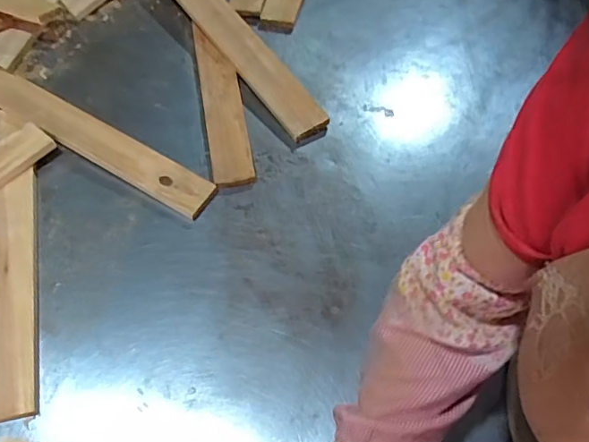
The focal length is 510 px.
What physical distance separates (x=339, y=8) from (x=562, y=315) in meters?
0.735

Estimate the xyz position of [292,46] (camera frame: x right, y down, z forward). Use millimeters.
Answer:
(-10, -279, 855)

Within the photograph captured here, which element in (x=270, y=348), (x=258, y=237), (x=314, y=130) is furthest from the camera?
(x=314, y=130)

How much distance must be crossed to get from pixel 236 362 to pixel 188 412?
80mm

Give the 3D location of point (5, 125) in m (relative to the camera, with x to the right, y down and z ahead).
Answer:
(-0.456, -0.148, 0.772)

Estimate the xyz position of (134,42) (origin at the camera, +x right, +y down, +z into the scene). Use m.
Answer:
(-0.277, -0.301, 0.872)

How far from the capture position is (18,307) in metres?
0.612

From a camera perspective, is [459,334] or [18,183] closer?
[459,334]

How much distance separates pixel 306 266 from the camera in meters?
0.673

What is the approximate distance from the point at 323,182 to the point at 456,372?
14.29 inches

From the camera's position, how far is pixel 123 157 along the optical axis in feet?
2.369

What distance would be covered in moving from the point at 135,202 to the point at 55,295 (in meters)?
0.169

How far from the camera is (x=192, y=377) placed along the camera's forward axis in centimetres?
59.8

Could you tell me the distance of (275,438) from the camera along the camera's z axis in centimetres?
56.3

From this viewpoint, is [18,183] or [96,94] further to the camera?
[96,94]

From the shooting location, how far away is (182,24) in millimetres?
876

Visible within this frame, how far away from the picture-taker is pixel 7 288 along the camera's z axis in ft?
2.033

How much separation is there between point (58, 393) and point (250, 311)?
0.253 m

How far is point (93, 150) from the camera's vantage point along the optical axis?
2.415ft

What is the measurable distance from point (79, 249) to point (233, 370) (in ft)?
0.911

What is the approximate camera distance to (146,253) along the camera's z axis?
680 mm

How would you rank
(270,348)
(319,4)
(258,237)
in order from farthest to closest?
(319,4) > (258,237) > (270,348)

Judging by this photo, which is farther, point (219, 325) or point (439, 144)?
point (439, 144)
